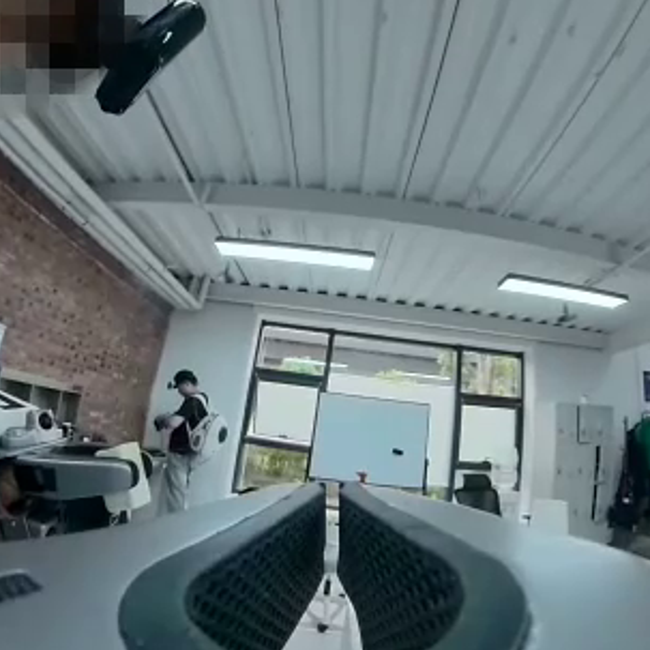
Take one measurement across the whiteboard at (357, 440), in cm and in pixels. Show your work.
True span ~ 117.6 cm
Opposite edges: (314, 435), (427, 448)
Apparent span = sqrt((427 - 314)**2 + (448 - 435)**2) = 114 px
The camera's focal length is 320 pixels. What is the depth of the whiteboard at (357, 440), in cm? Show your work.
Distance from the camera = focal length * true span / apparent span = 320 * 117.6 / 114 = 330.1 cm
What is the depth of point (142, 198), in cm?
213.9
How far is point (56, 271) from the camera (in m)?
2.033
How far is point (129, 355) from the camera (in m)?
3.110
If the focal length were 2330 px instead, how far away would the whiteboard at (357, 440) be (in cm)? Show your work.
Distance from the camera = focal length * true span / apparent span = 2330 * 117.6 / 114 = 2403.6 cm
